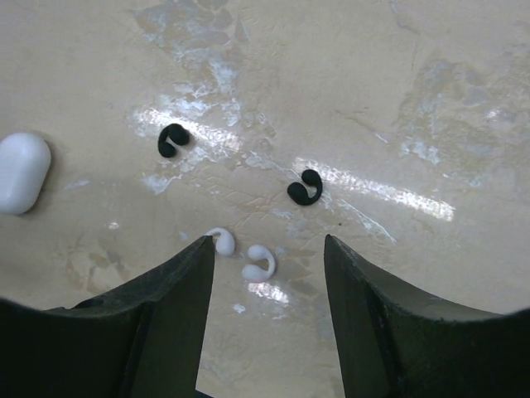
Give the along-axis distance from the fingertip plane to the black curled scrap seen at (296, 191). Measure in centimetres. 7.7 centimetres
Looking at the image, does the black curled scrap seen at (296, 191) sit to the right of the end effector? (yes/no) Yes
